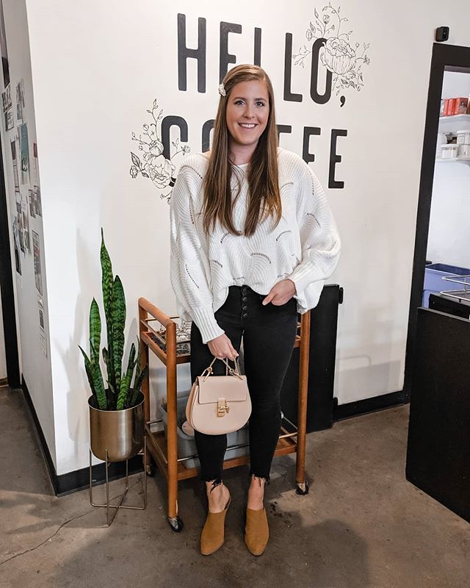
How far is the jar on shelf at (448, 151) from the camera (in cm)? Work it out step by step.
Endpoints: (439, 151), (458, 151)
Actual size ≈ 13.7 cm
Size in the image = 458 - 439 = 19 px
Focal length ≈ 510 px
Depth = focal length · actual size / size in the image = 510 · 13.7 / 19 = 367.7 cm
